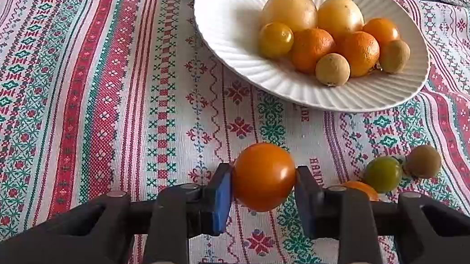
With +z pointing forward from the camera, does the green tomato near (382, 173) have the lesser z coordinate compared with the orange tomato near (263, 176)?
No.
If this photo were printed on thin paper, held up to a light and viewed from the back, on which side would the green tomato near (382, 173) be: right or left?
Left.
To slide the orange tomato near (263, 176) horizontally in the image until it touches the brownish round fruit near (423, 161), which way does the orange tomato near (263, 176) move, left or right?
Right.
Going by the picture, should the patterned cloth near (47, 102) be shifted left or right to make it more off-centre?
Left.
